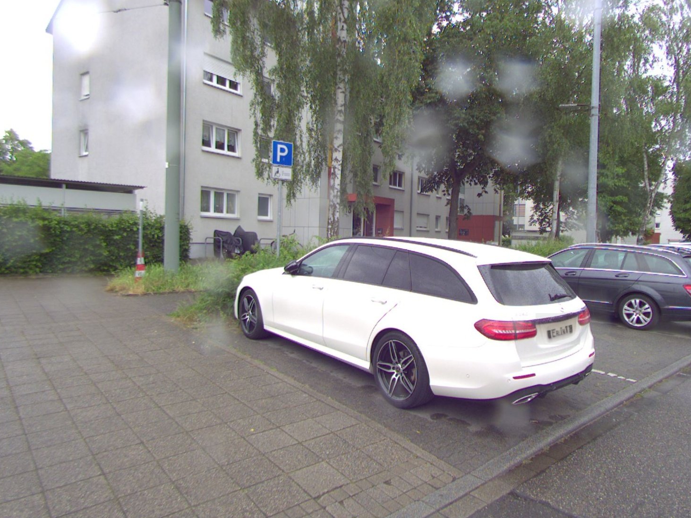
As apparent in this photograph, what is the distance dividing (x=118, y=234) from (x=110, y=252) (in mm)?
516

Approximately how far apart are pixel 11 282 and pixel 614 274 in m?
12.4

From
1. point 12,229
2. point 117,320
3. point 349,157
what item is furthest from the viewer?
point 349,157

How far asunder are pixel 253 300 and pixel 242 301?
34cm

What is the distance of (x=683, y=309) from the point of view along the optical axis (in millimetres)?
7652

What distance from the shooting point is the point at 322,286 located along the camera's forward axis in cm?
523

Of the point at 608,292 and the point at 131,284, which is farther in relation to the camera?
the point at 131,284

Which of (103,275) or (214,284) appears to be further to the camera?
(103,275)

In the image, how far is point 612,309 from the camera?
856 centimetres

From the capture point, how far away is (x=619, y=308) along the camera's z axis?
846 centimetres

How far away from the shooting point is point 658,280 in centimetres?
794

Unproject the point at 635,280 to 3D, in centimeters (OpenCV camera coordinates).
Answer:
(519, 37, 815)

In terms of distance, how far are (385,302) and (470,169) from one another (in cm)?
2130

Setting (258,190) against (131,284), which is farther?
(258,190)

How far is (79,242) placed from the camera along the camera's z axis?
12334 mm

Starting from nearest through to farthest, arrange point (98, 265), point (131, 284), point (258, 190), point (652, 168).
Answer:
point (131, 284)
point (98, 265)
point (258, 190)
point (652, 168)

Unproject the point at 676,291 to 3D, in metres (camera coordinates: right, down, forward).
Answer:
(5.60, 0.52, 7.69)

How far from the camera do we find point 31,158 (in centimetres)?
5381

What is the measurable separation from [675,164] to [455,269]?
32.0m

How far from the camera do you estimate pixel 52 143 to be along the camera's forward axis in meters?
24.8

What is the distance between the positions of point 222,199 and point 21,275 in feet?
32.9

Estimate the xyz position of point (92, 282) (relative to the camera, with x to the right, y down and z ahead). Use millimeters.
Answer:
(-5739, 510, 10971)

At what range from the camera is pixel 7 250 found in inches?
451
